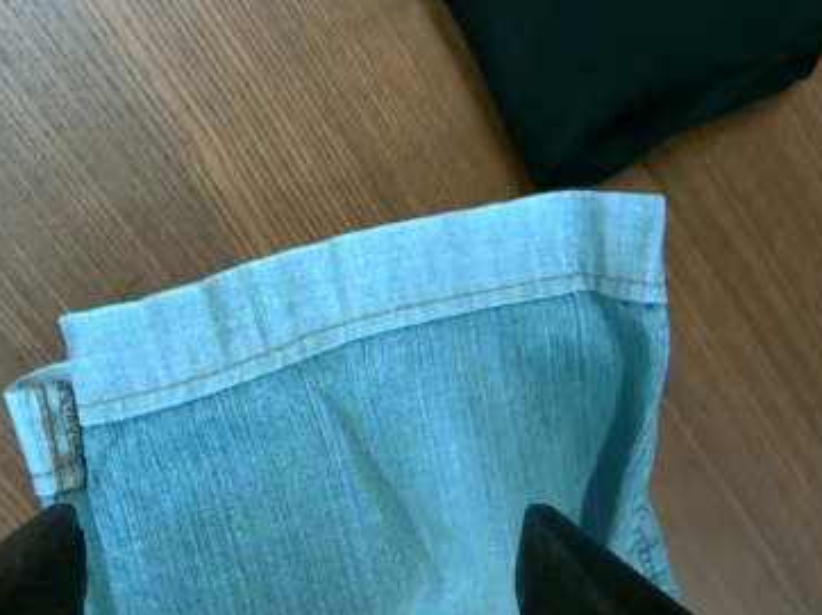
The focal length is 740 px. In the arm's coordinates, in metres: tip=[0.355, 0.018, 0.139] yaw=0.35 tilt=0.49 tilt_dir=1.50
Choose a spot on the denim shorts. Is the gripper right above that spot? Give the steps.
Denim shorts: pixel (309, 418)
Going straight down, the gripper lands at: (209, 385)
Offset right in the image ≈ 0.032 m
Offset up in the image ≈ -0.012 m
Image right, in the arm's axes = (cos(yaw), sin(yaw)) = (cos(0.35), sin(0.35)) = (0.939, 0.343)
Image up, in the arm's axes = (-sin(yaw), cos(yaw)) = (-0.343, 0.939)
Move = offset right * image right + offset up * image up = 0.032 * (0.939, 0.343) + (-0.012) * (-0.343, 0.939) = (0.034, 0.000) m
New position = tip + move = (0.355, 0.018) + (0.034, 0.000) = (0.389, 0.018) m
Length of the move = sqrt(0.034^2 + 0.000^2) = 0.034 m
Lined up (within 0.02 m)? 0.034 >= 0.02, so no
